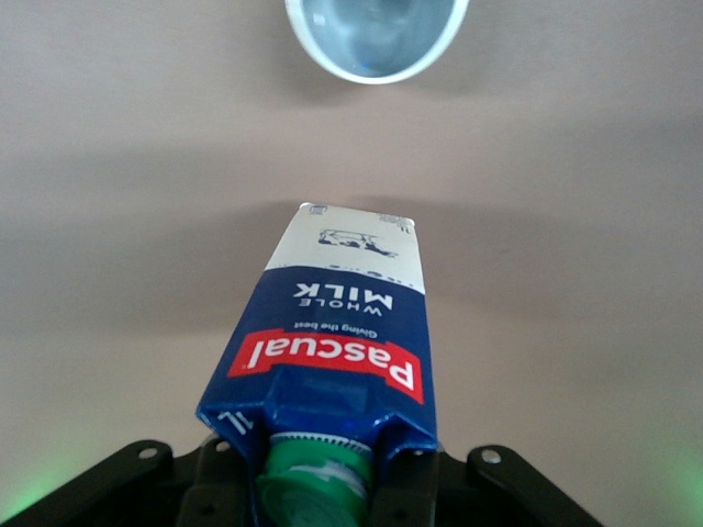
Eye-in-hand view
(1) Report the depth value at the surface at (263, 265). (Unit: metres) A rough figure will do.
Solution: about 0.35 m
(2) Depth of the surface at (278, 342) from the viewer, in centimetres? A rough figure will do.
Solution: about 13 cm
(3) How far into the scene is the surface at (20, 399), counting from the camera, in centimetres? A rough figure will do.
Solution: about 42 cm
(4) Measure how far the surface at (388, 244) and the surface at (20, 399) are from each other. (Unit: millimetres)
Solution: about 432 mm
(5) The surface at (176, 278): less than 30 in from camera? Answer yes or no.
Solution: yes
